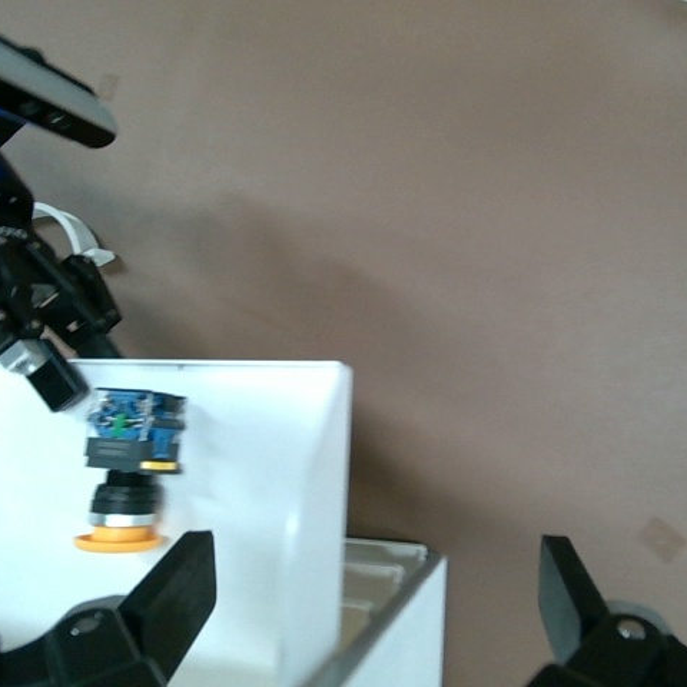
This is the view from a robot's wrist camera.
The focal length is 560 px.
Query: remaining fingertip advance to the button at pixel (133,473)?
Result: ~10.9 centimeters
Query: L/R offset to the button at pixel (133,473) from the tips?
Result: 13.0 centimeters left
